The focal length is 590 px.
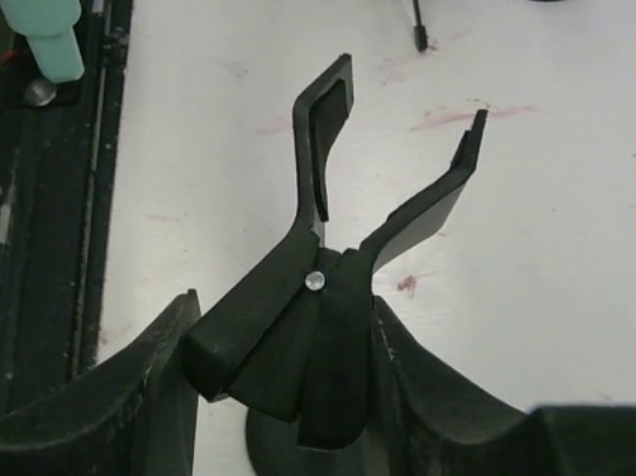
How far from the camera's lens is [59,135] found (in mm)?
515

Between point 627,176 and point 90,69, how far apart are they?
18.82 inches

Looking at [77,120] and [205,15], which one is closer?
[77,120]

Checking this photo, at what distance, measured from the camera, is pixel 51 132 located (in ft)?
1.696

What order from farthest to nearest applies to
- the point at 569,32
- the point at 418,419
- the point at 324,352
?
1. the point at 569,32
2. the point at 324,352
3. the point at 418,419

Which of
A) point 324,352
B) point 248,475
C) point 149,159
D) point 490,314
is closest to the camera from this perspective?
point 324,352

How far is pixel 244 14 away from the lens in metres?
0.563

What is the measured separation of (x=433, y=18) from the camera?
0.548 metres

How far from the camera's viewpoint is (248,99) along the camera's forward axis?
1.711 ft

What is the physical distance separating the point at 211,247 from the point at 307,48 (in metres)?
0.210

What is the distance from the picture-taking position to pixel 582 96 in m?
0.505

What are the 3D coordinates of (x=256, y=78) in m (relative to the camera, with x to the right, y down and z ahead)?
(-0.056, -0.144, 0.531)

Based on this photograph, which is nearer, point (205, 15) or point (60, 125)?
point (60, 125)

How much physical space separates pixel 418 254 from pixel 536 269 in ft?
0.287

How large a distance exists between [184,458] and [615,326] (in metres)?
0.398

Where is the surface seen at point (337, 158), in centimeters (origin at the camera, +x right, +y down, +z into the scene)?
(1.6, -6.6, 49.2)

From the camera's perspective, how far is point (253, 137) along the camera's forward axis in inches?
19.88

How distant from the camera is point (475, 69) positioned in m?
0.522

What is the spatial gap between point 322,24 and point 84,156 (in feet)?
0.815

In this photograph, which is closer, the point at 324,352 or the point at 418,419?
the point at 418,419

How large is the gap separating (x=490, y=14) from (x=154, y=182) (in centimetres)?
34.3

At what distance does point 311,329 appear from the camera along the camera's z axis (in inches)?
4.86

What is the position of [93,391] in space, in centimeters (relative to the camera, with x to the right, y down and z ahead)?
(-3.3, 2.3, 8.7)
